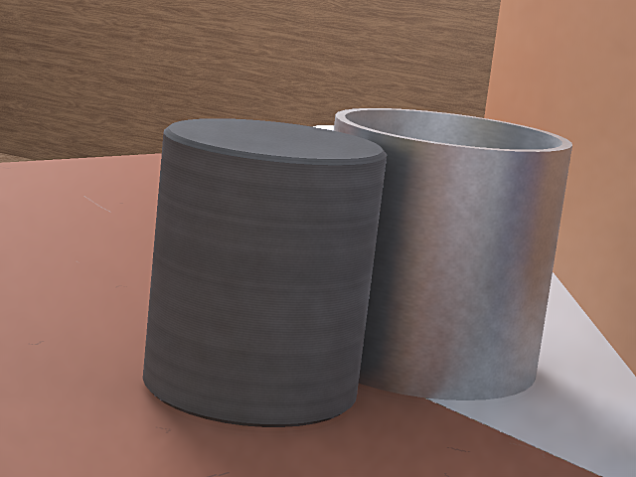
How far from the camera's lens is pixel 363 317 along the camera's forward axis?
36.3 cm

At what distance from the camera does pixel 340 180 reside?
338 mm

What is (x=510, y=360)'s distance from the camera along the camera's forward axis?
39.2cm

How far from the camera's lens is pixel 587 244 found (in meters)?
0.506

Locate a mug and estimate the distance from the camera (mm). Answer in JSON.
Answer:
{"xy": [459, 251], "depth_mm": 375}

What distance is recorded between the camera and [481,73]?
12.315 ft

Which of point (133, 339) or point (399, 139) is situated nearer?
point (399, 139)

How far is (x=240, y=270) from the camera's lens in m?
0.338

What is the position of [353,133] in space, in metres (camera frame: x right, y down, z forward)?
(0.010, -0.031, 0.386)

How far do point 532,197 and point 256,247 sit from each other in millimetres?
91

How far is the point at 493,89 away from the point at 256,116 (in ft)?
10.996

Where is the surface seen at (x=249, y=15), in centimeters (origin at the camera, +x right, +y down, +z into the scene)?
(-21.2, -69.4, 402.7)

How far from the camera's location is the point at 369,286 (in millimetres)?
364

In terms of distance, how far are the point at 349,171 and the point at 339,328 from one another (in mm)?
44

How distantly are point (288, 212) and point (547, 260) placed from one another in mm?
99

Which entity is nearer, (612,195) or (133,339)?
(133,339)

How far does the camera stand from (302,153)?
34.0cm

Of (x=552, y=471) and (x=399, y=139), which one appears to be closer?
(x=552, y=471)
